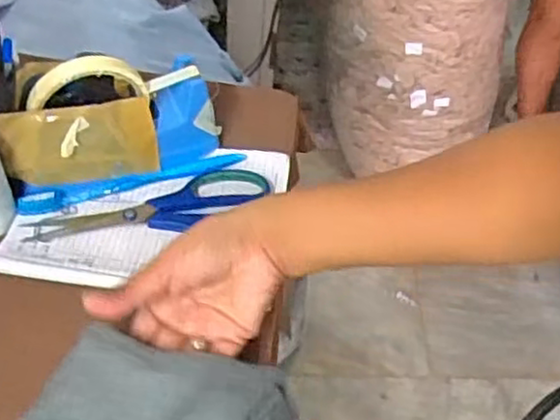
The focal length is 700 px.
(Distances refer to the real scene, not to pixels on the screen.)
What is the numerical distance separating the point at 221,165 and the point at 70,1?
16.42 inches

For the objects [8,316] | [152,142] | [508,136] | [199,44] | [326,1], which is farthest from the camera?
[326,1]

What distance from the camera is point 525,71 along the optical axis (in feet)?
5.21

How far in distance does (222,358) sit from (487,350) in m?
1.13

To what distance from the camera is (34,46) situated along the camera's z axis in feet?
2.62

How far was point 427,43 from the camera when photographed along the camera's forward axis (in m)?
1.34

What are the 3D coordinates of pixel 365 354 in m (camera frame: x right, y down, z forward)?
(0.173, 0.293, 1.438)

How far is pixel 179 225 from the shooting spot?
1.791ft

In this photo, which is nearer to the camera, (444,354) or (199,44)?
(199,44)

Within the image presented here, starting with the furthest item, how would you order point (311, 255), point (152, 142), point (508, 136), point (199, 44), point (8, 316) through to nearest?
point (199, 44), point (152, 142), point (8, 316), point (311, 255), point (508, 136)

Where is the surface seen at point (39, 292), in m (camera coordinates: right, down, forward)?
(-0.173, 0.059, 0.503)

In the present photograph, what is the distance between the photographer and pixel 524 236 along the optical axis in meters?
0.40

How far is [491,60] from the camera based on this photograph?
1411 millimetres

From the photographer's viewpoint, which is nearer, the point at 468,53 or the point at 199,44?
the point at 199,44

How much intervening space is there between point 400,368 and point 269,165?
36.89 inches

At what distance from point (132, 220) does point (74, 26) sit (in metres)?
0.39

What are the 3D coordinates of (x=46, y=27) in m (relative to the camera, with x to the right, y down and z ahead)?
(-0.279, -0.218, 0.822)

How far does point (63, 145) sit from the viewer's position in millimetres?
516

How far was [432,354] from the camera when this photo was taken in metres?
1.46

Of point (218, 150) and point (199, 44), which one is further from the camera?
point (199, 44)

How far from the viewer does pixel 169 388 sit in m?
0.42

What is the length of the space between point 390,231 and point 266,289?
0.09 m

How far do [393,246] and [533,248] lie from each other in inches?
3.14
